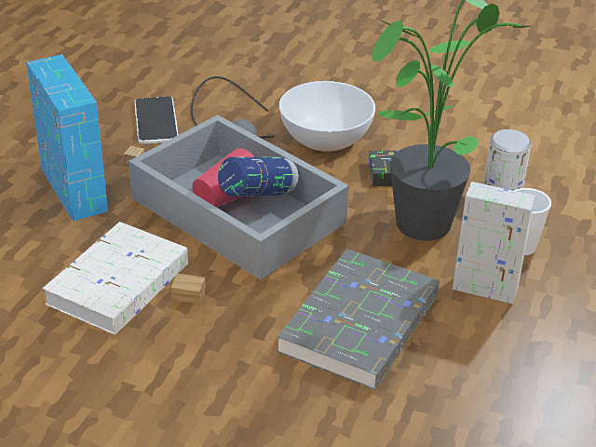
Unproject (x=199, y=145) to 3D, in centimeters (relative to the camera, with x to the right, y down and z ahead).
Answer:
(-16.9, -13.3, 188.7)

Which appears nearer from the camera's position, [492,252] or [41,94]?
[492,252]

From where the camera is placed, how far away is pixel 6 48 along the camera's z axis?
2.230m

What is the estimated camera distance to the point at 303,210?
1692 millimetres

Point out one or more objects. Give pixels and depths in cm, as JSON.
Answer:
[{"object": "can", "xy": [507, 159], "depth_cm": 176.5}, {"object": "block", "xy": [188, 288], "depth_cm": 162.0}]

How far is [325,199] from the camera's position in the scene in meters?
1.716

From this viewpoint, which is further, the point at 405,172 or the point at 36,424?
the point at 405,172

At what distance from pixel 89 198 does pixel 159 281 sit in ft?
0.733

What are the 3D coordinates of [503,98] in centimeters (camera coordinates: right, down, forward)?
(39.5, -24.1, 211.9)

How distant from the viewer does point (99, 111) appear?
6.722 ft

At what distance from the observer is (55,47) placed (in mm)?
2238

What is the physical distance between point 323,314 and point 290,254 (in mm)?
164

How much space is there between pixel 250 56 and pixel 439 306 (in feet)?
2.662

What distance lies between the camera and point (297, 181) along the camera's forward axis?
1.787m

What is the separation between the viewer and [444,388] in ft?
4.928

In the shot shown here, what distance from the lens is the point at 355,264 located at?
1.662m

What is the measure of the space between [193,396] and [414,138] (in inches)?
29.03
